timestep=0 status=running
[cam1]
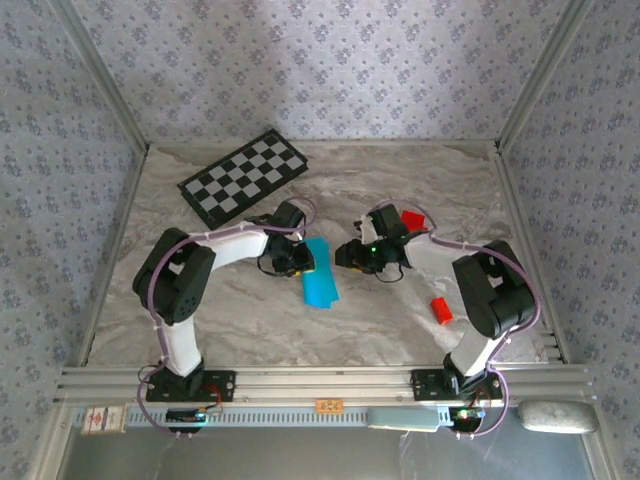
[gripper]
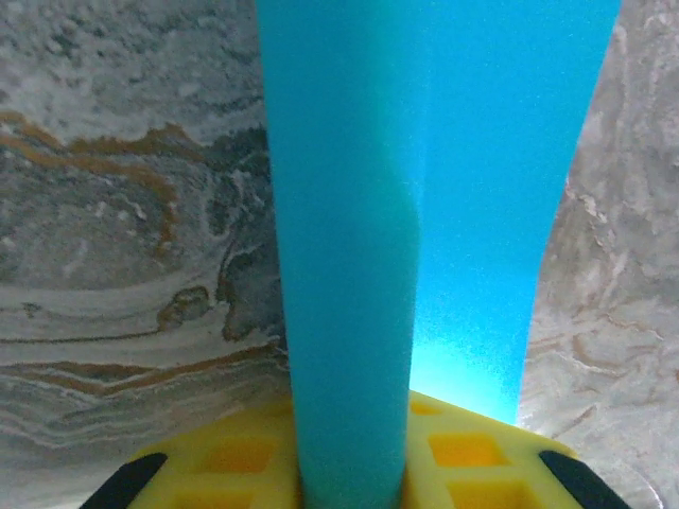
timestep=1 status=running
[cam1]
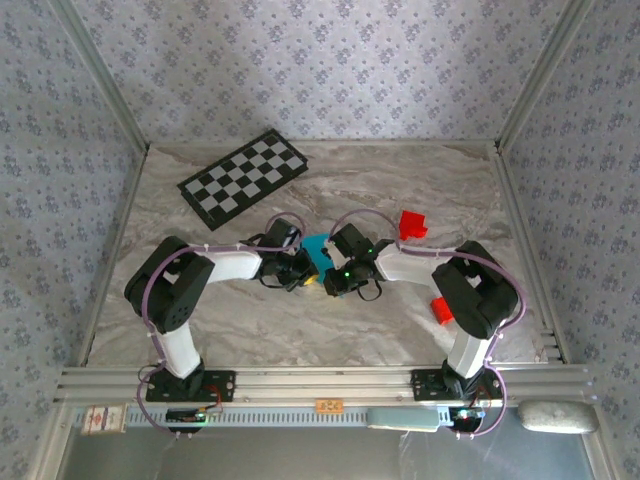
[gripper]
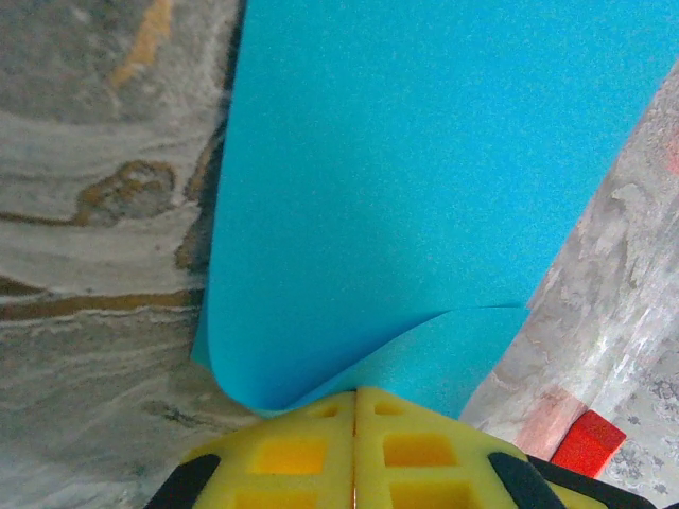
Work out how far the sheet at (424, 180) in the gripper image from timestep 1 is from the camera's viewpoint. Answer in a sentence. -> The camera is separated from the sheet at (424, 180) in the gripper image from timestep 1 by 7.1 centimetres.
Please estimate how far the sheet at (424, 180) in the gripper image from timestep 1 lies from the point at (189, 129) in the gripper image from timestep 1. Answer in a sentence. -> The Euclidean distance from the sheet at (424, 180) in the gripper image from timestep 1 to the point at (189, 129) in the gripper image from timestep 1 measures 4.1 centimetres.
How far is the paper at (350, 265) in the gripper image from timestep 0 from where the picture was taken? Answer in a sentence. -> The estimated depth of the paper at (350, 265) in the gripper image from timestep 0 from the camera is 4.4 centimetres.
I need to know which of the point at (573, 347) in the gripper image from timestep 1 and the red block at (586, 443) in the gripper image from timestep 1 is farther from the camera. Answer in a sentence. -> Given the point at (573, 347) in the gripper image from timestep 1 and the red block at (586, 443) in the gripper image from timestep 1, the farther one from the lens is the red block at (586, 443) in the gripper image from timestep 1.
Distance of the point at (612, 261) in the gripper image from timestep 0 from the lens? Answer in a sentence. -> Relative to the camera, the point at (612, 261) in the gripper image from timestep 0 sits at a depth of 12.9 centimetres.
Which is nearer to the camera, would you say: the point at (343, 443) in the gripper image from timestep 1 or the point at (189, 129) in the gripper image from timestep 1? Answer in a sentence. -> Between the point at (343, 443) in the gripper image from timestep 1 and the point at (189, 129) in the gripper image from timestep 1, the one closer to the camera is the point at (189, 129) in the gripper image from timestep 1.
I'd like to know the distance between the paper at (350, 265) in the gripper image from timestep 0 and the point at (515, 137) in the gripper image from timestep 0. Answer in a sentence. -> The segment joining the paper at (350, 265) in the gripper image from timestep 0 and the point at (515, 137) in the gripper image from timestep 0 has a length of 6.4 centimetres.
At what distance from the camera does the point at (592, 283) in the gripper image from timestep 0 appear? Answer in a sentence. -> The range from the camera to the point at (592, 283) in the gripper image from timestep 0 is 12.8 centimetres.
